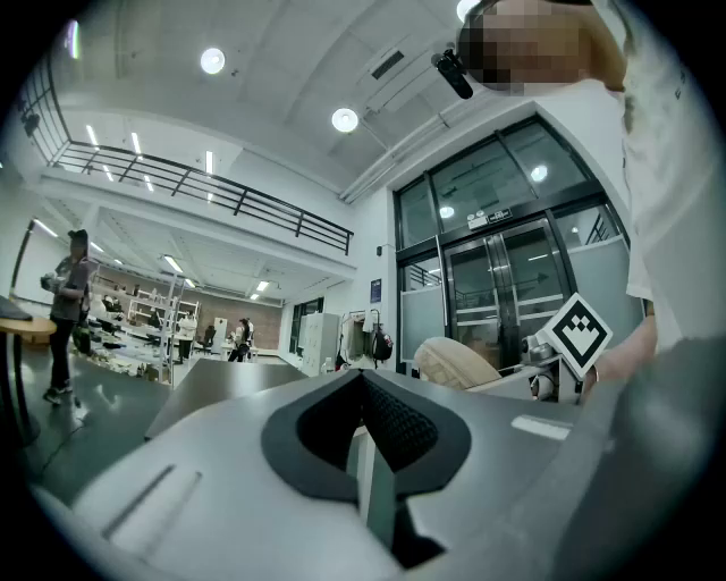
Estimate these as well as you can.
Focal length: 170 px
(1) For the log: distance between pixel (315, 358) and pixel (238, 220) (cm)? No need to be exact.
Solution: 320 cm
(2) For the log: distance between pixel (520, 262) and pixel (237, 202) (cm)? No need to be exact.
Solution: 477 cm
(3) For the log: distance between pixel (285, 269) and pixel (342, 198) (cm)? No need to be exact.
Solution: 254 cm
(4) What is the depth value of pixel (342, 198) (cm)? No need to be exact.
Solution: 449 cm
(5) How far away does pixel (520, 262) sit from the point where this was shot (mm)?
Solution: 1799 mm
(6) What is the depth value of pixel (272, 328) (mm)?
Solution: 7088 mm
